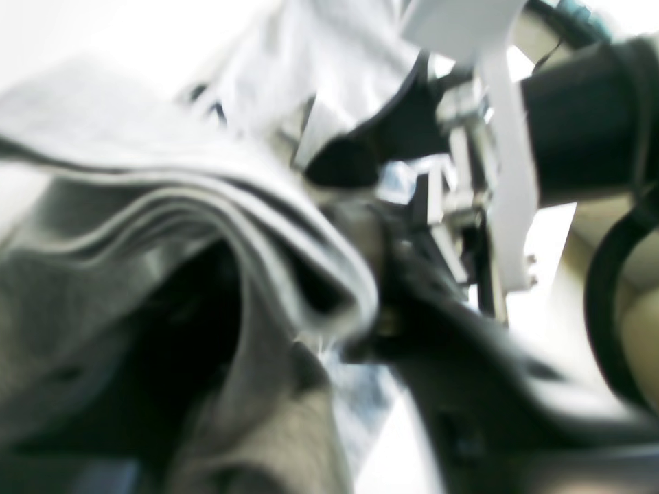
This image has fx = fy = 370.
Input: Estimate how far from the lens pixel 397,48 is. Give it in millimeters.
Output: 278 millimeters
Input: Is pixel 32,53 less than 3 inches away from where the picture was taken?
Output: No
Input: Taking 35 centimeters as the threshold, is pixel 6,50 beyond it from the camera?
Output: No
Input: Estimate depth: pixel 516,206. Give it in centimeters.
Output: 11.4 centimeters
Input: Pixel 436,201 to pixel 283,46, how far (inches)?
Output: 6.6 inches
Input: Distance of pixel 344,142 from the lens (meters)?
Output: 0.193 meters
